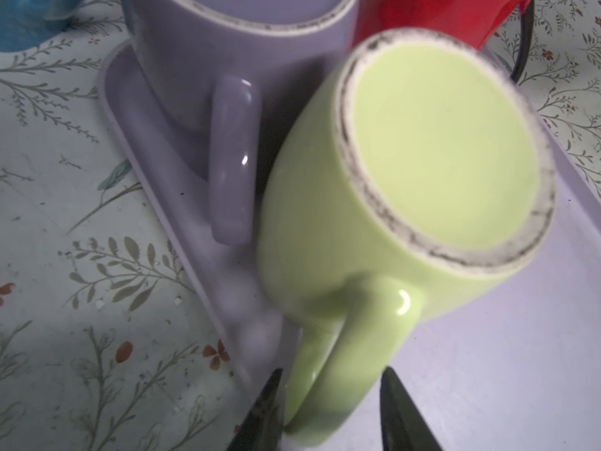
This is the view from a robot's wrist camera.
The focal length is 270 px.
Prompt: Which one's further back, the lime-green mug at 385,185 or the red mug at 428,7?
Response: The red mug, it's more distant.

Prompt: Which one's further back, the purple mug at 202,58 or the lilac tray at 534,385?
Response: The lilac tray, it's more distant.

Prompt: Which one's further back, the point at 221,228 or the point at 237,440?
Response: The point at 221,228, it's more distant.

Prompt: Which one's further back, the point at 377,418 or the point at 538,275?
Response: The point at 538,275, it's more distant.

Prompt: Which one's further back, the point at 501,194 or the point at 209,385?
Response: The point at 209,385, it's more distant.

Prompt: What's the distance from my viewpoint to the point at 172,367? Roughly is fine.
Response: That's 131 millimeters.

